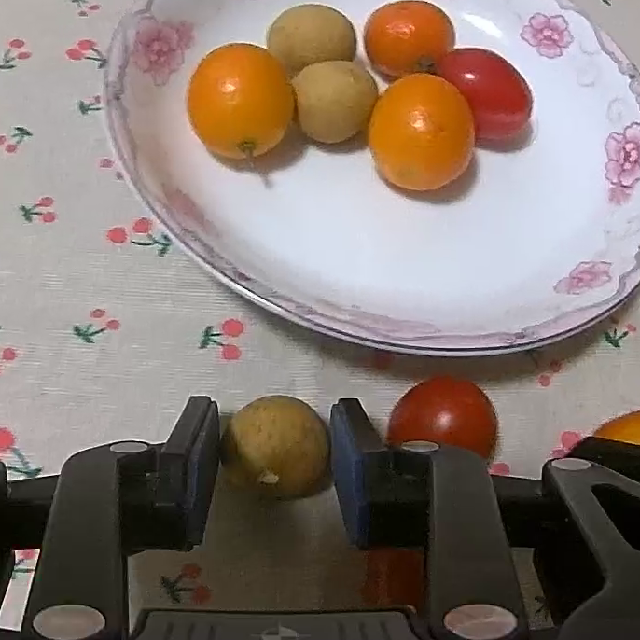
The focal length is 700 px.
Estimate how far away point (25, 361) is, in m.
0.188
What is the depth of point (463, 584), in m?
0.068
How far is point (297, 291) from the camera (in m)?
0.188
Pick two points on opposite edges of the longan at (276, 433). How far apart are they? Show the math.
Real size ≈ 2.5 cm
Edges: (273, 394), (283, 500)
Apparent size = √((283 - 273)² + (500 - 394)²) = 106 px
